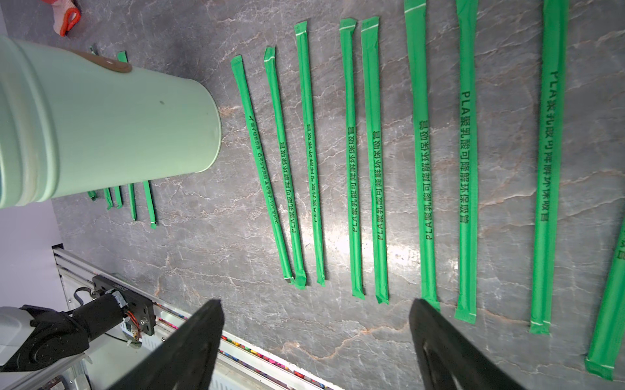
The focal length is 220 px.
1. How far to the side of the end effector does the storage container seen at (111, 127) lie, in centimeters? Tell me briefly.
Close to 15.3 centimetres left.
2. How much further along its pointing direction must the tool tip go to reach the level of the storage container seen at (111, 127), in centimeters? Tell me briefly.
10.2 centimetres or so.
3. In the end effector frame, what up/down move lines me up with the storage container seen at (111, 127), in centimeters? Tell me briefly.
Moving 5.3 centimetres up aligns it.
